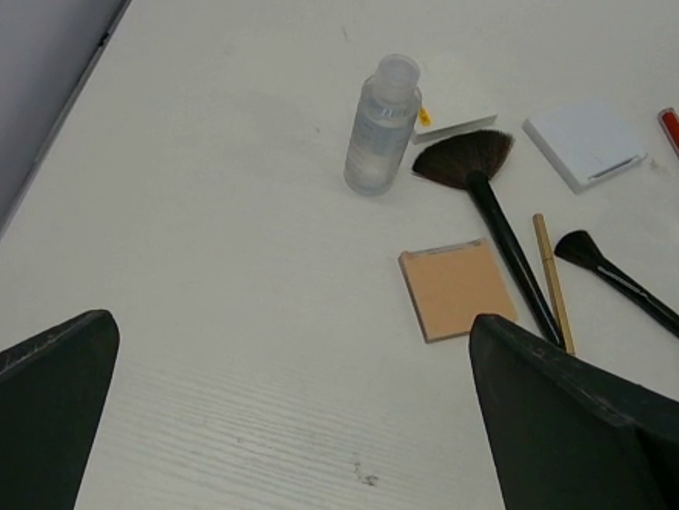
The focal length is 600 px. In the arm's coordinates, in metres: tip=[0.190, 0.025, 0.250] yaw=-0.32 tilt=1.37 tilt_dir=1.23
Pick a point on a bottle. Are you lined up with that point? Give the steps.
Bottle: pixel (388, 107)
Where the gripper would land if it went straight down: (272, 470)
Error right in the picture: about 0.065 m
Error up in the picture: about 0.206 m
Picture right, in the arm's axes = (cos(yaw), sin(yaw)) = (cos(-0.32), sin(-0.32)) = (0.949, -0.315)
Picture up, in the arm's axes = (-sin(yaw), cos(yaw)) = (0.315, 0.949)
Move = error right * picture right + error up * picture up = 0.065 * (0.949, -0.315) + 0.206 * (0.315, 0.949) = (0.127, 0.175) m
Target = tip + move = (0.190, 0.025) + (0.127, 0.175) = (0.317, 0.200) m
Distance to move = sqrt(0.127^2 + 0.175^2) = 0.216 m
Lined up (within 0.02 m)? 0.216 >= 0.02, so no
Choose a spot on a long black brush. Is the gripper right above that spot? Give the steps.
Long black brush: pixel (464, 161)
Where the gripper would land if it went straight down: (272, 470)
Error right in the picture: about 0.142 m
Error up in the picture: about 0.232 m
Picture right, in the arm's axes = (cos(yaw), sin(yaw)) = (cos(-0.32), sin(-0.32)) = (0.949, -0.315)
Picture up, in the arm's axes = (-sin(yaw), cos(yaw)) = (0.315, 0.949)
Move = error right * picture right + error up * picture up = 0.142 * (0.949, -0.315) + 0.232 * (0.315, 0.949) = (0.208, 0.175) m
Target = tip + move = (0.190, 0.025) + (0.208, 0.175) = (0.398, 0.200) m
Distance to move = sqrt(0.208^2 + 0.175^2) = 0.272 m
Lined up (within 0.02 m)? 0.272 >= 0.02, so no
